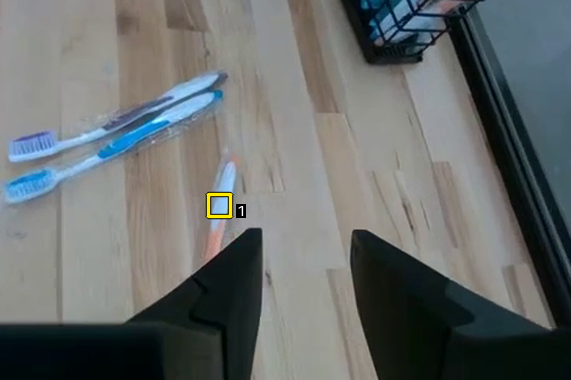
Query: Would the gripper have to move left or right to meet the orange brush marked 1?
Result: From what I can see, left.
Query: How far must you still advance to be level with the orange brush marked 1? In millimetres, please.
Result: 193 millimeters along the approach axis.
